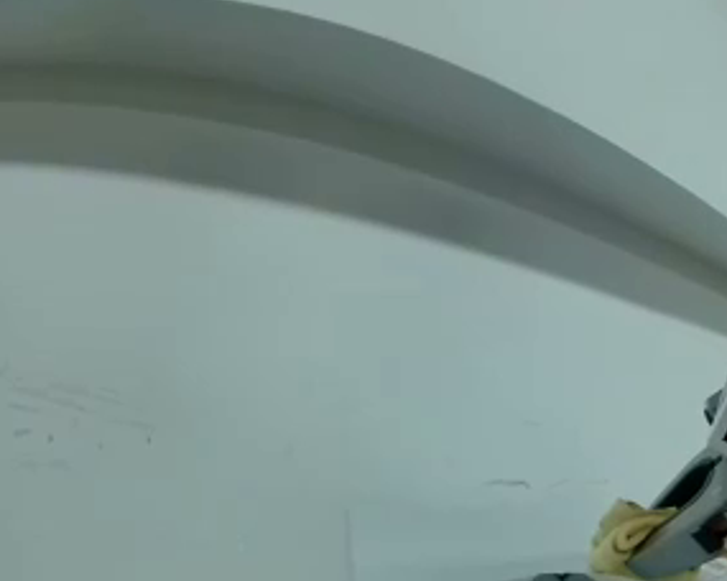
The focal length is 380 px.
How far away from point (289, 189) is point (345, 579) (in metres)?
0.529

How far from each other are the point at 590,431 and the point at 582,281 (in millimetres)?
265

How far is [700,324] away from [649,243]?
0.730 ft

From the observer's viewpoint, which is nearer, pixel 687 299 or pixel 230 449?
pixel 230 449

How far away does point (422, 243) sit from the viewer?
1.875ft

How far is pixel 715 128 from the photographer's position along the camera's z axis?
0.508 m

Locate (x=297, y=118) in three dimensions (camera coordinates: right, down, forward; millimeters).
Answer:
(-104, -243, 592)

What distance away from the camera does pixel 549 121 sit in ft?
1.564

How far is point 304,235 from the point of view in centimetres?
56.0

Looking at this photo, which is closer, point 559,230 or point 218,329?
point 218,329

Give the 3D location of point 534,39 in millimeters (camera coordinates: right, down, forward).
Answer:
(192, -355, 475)

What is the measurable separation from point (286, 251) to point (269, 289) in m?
0.054

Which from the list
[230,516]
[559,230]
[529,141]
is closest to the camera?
[230,516]

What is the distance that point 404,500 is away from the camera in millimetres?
489

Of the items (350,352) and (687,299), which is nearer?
(350,352)

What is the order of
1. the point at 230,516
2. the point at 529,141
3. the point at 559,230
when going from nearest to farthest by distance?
the point at 230,516
the point at 529,141
the point at 559,230

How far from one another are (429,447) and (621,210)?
533mm

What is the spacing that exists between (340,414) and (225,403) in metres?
0.145

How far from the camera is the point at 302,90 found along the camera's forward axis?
0.571 meters

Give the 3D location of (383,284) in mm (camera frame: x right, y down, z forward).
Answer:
(27, -9, 555)

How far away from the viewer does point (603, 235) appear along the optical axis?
608mm

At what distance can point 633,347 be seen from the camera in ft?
1.869

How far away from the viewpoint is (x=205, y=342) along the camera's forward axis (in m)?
0.521
